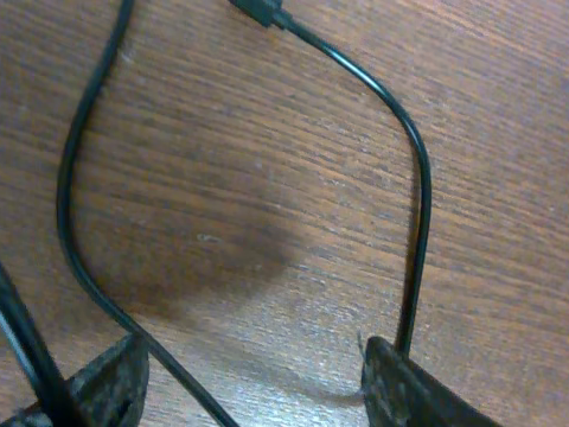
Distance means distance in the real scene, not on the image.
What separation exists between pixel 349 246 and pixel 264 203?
3.4 cm

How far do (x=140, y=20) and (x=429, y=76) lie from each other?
0.108 meters

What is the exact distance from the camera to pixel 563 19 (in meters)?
0.174

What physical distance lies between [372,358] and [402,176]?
0.078 meters

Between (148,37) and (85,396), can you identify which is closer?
(85,396)

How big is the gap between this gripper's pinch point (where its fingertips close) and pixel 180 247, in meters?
0.045

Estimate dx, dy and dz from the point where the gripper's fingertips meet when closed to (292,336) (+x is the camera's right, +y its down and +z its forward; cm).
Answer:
(0.9, 0.7, 3.5)

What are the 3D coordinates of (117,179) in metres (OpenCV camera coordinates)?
(-0.052, -0.011, 0.118)

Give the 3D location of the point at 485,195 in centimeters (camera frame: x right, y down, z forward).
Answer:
(7.8, -0.7, 15.5)

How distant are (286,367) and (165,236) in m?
0.059

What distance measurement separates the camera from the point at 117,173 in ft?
0.386

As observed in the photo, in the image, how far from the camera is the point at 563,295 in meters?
0.162

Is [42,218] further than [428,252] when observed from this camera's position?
No

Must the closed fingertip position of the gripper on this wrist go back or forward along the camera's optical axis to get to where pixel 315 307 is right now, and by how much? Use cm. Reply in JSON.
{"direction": "forward", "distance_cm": 3.8}

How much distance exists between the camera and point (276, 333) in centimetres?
12.8

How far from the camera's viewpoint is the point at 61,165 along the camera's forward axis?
0.369 ft

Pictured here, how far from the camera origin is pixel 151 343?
11.7 cm

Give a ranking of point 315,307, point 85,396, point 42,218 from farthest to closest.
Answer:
point 315,307
point 42,218
point 85,396

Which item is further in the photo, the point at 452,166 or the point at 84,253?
the point at 452,166

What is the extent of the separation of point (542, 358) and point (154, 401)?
0.147 meters

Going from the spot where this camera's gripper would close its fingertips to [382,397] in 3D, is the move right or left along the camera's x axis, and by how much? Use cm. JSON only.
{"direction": "right", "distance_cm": 2.7}

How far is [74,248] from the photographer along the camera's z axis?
112 mm

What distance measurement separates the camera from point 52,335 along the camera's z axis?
0.109 meters

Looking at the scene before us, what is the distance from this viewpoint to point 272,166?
13.2cm

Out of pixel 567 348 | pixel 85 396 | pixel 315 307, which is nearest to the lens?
pixel 85 396

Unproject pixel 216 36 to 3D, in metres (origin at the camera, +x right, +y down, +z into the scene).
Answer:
(-0.024, -0.061, 0.130)

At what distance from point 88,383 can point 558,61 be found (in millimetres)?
208
